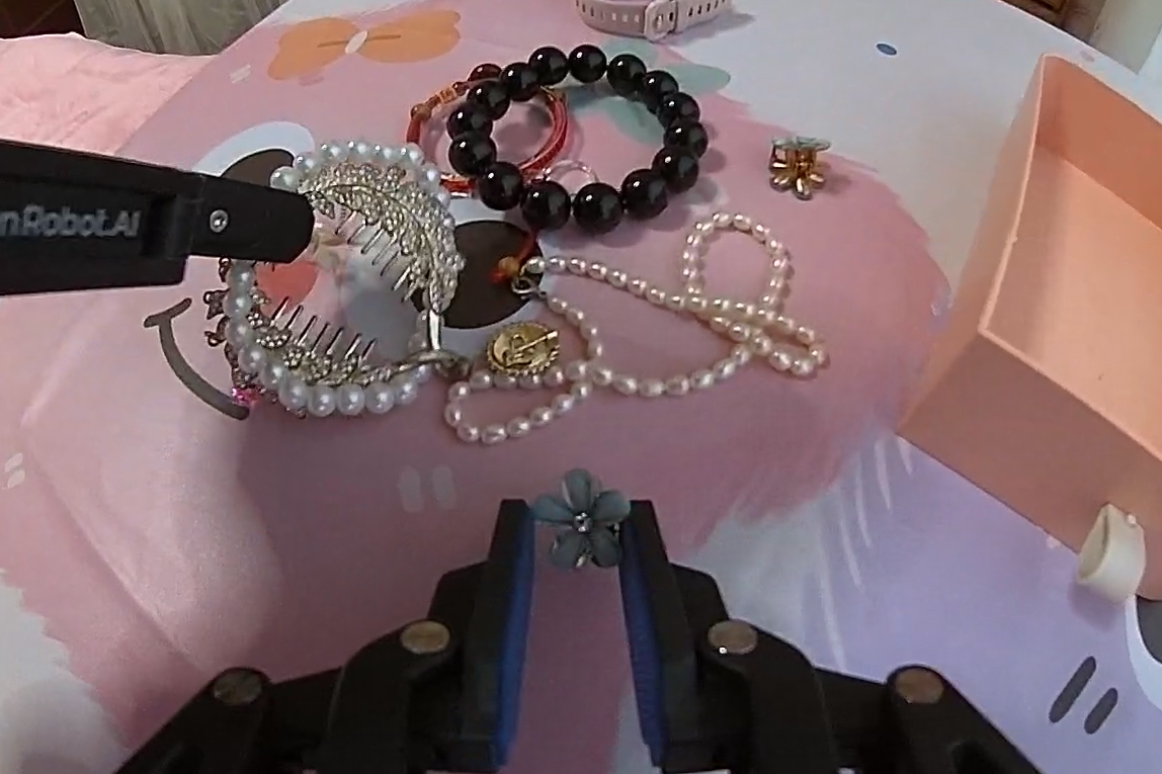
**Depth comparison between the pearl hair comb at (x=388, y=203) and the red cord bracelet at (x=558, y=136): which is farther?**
the red cord bracelet

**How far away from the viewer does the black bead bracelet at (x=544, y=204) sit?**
approx. 7.0 inches

